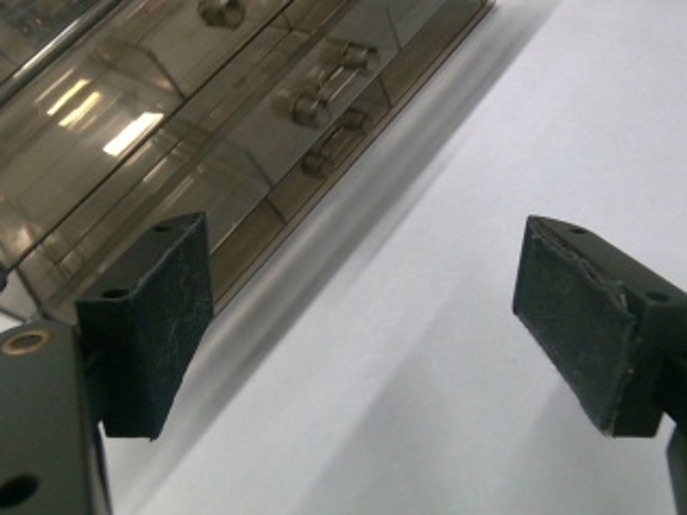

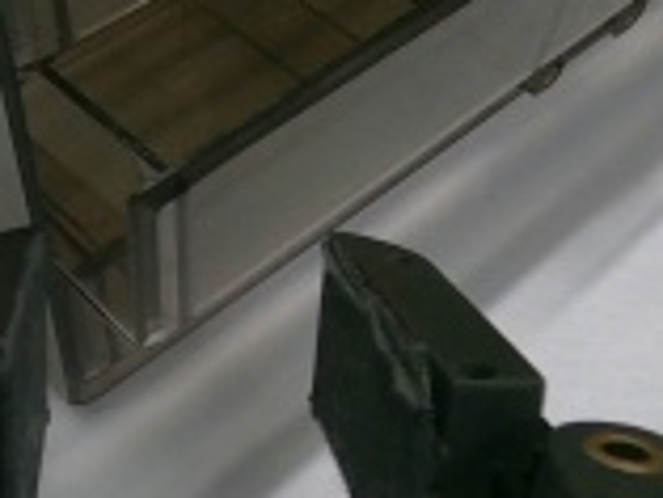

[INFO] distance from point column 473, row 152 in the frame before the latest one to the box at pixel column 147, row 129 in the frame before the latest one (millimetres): 121
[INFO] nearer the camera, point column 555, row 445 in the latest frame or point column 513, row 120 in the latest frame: point column 555, row 445 in the latest frame
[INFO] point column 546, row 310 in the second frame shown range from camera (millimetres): 179
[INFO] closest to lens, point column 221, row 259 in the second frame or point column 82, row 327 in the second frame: point column 221, row 259 in the second frame
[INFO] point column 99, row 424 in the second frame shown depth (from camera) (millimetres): 151
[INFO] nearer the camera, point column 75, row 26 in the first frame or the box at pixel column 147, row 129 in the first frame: point column 75, row 26 in the first frame
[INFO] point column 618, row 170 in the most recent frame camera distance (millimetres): 202
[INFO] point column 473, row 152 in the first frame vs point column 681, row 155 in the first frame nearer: point column 681, row 155 in the first frame
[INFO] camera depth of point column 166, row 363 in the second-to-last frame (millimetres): 84
